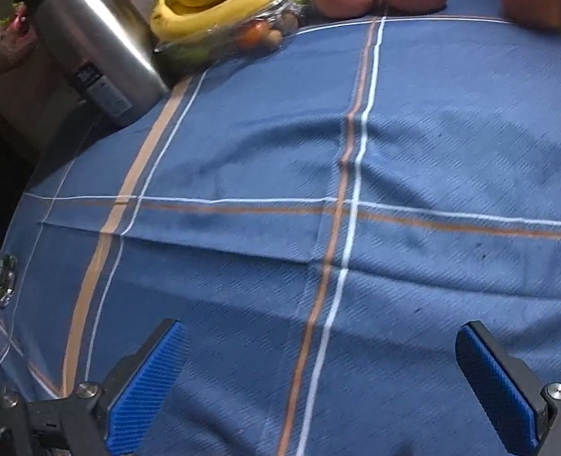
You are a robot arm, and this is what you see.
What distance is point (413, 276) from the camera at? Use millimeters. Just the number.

162

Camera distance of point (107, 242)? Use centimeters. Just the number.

28.4

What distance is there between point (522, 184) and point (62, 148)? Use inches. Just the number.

25.5

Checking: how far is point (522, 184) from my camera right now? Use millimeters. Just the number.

154

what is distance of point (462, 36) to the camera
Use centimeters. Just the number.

22.3

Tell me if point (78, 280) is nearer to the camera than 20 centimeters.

no

